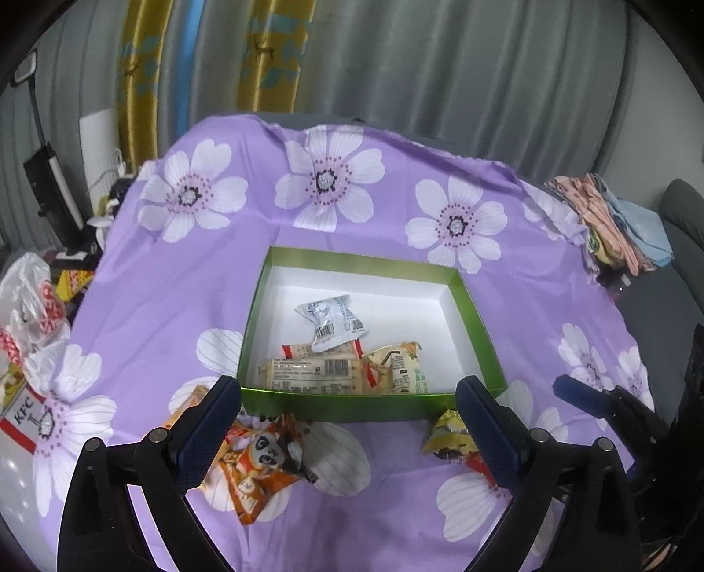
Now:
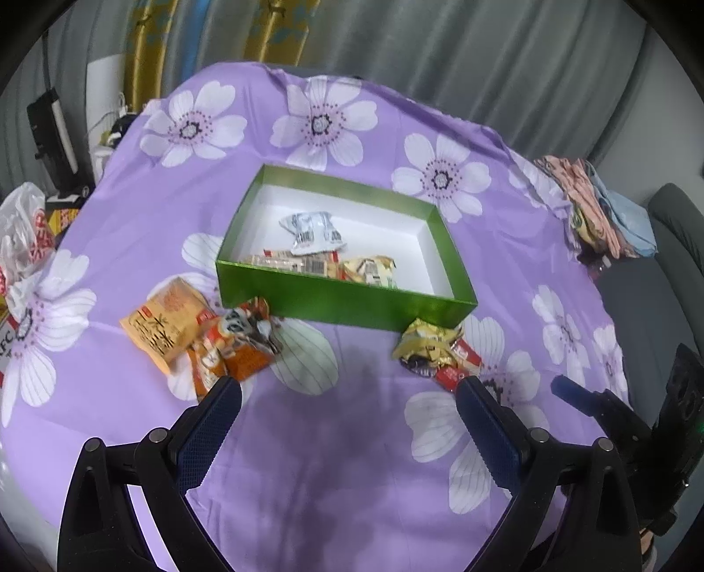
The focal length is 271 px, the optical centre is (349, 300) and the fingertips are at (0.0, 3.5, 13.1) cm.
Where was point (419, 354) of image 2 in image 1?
[450, 448]
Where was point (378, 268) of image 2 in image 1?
[404, 360]
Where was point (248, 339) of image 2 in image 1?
[281, 470]
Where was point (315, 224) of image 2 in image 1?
[334, 315]
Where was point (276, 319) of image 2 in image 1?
[304, 424]
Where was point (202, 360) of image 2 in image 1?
[238, 484]
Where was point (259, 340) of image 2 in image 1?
[293, 469]
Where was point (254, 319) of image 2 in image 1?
[283, 440]
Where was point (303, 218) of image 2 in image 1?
[321, 308]
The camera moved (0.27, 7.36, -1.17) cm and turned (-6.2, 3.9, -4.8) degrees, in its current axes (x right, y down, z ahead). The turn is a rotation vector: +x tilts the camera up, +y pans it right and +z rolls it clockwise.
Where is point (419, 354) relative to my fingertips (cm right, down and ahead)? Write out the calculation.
Match in image 1: (450, 448)
Lens distortion: too large to triangulate
Estimated depth ≈ 25.4 cm
Right of the camera ≈ 6.8 cm
Down from the camera ≈ 5.2 cm
Offset = (right, down, depth) - fingertips = (6.8, 5.2, 25.4) - (0.0, 3.5, 13.1) = (6.8, 1.7, 12.3) cm
Between the fingers? no
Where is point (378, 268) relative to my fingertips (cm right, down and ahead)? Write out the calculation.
Match in image 1: (404, 360)
Lens distortion: small
Corrected for the turn = (404, 360) rotated by (6.2, -3.9, 4.8) degrees = (380, 333)
Parallax in y = 333 - 268 = 65 px
Pixels from centre = 333 - 300 = 33 px
Depth = (focal length · move down - pixels from centre · move ahead) / parallax = (271 · 7.36 - 33 · (-1.17)) / 65 = (1994.56 - (-38.61)) / 65 = 2033.17 / 65 = 31.3 cm
Right of the camera = (x - centre x) · depth / focal length = (378 - 349) · 31.3 / 271 = 3.3 cm
Down from the camera = (y - centre y) · depth / focal length = (268 - 300) · 31.3 / 271 = -3.7 cm
Offset = (right, down, depth) - fingertips = (3.3, -3.7, 31.3) - (0.0, 3.5, 13.1) = (3.3, -7.2, 18.2) cm
Between the fingers? no
